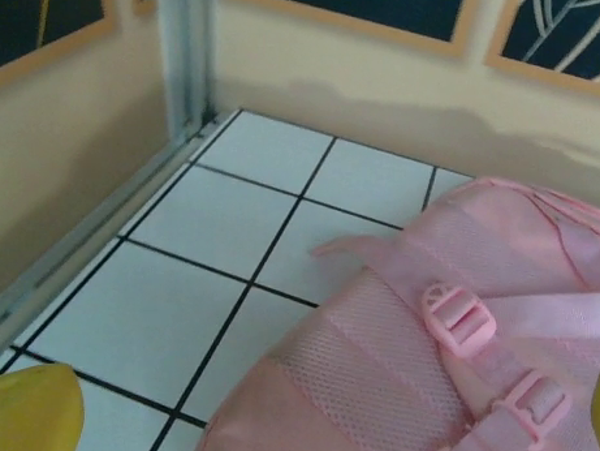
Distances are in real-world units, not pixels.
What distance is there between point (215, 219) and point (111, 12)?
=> Approximately 7.2 in.
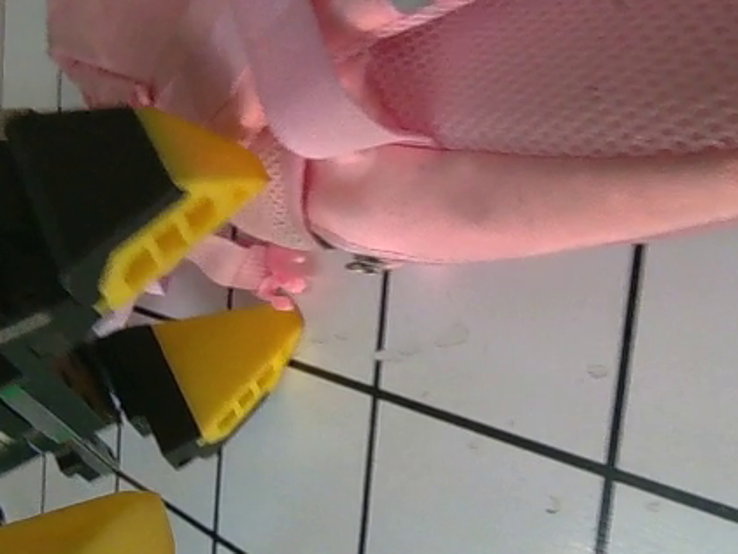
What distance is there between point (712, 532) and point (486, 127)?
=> Approximately 5.1 in.
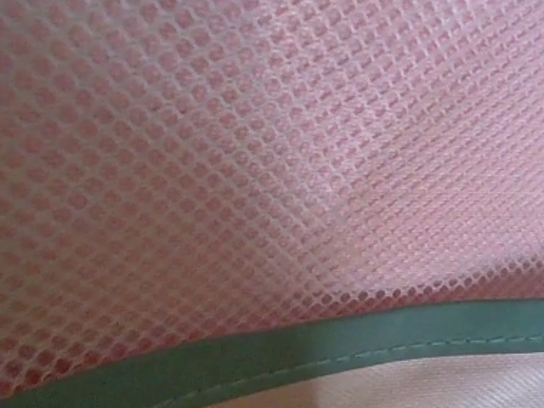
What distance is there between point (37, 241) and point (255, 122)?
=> Approximately 1.2 in.
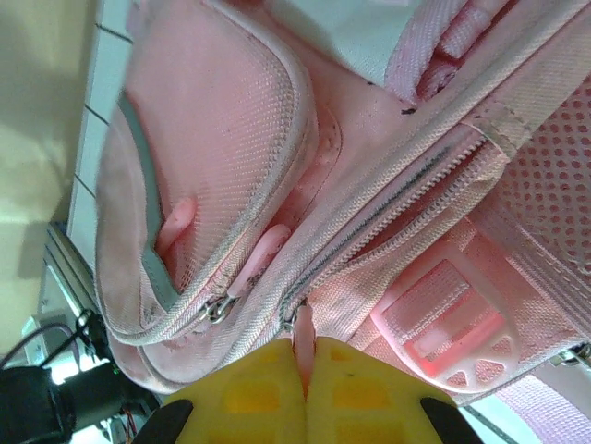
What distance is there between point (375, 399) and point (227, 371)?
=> Approximately 1.2 in.
